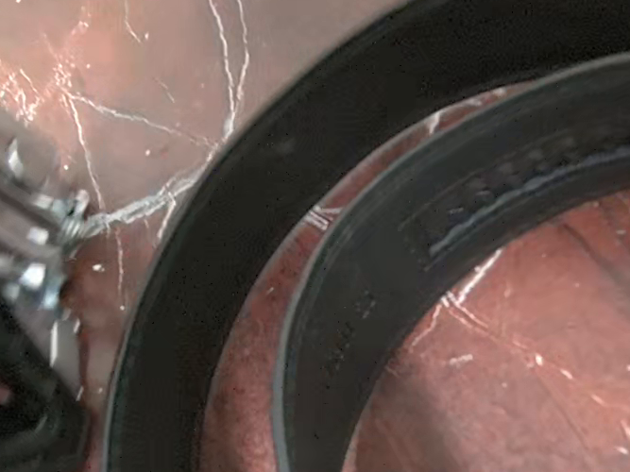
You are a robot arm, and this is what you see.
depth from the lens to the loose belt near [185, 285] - 14.4 cm
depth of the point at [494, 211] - 13.6 cm
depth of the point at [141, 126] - 20.4 cm
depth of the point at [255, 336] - 15.3 cm
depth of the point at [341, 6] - 19.2 cm
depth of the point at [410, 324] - 13.9 cm
